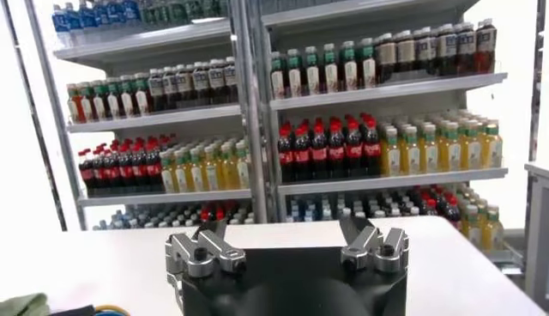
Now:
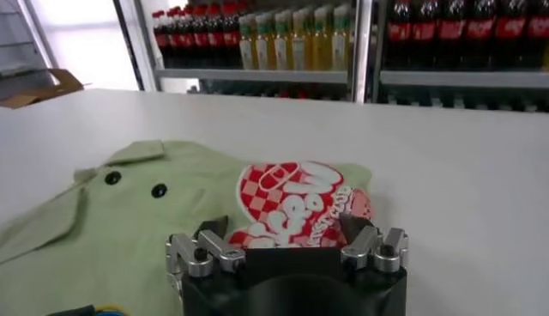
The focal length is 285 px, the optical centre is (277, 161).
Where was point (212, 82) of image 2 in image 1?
[137, 205]
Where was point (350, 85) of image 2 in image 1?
[255, 200]
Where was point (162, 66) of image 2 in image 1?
[86, 196]
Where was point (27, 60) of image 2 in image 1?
out of view
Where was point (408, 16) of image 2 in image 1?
[289, 147]
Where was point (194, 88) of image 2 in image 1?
[119, 212]
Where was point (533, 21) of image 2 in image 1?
[366, 147]
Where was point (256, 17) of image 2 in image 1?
[174, 152]
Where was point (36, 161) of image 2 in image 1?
out of view
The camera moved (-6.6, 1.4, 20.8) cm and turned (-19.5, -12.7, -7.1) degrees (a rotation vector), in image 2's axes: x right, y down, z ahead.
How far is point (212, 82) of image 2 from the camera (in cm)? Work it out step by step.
Same point in image 1: (137, 205)
Lens distortion: small
Without the rotation = (137, 205) rotated by (19.5, 12.7, 7.1) degrees = (210, 94)
Disparity in y = 94 - 82 = 12 px
Pixels from centre = 94 - 161 = -67 px
Depth = (focal length * move down - pixels from centre * move ahead) / disparity = (285 * 1.4 - (-67) * 20.8) / 12 = (399 - (-1393.6)) / 12 = 1792.6 / 12 = 149.4 cm
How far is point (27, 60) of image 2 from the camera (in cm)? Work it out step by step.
Same point in image 1: out of view, so can't triangulate
Estimated depth ~ 251.3 cm
